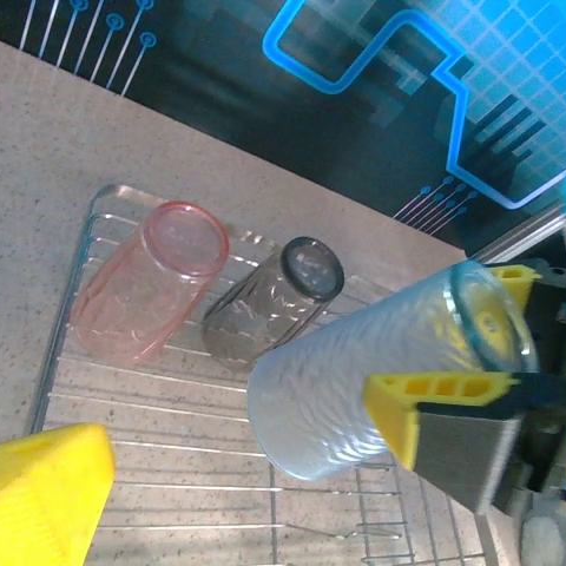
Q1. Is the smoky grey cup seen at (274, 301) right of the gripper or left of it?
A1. left

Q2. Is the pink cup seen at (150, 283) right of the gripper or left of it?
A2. left

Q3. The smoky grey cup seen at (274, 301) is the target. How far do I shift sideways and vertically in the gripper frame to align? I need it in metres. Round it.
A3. left 0.05m / down 0.11m

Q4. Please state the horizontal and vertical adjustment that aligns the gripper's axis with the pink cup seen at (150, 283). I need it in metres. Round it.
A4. left 0.13m / down 0.07m

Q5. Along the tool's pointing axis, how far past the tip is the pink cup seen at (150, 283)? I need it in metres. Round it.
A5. 0.20m

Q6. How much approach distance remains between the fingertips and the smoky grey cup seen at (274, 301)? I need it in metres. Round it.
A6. 0.26m

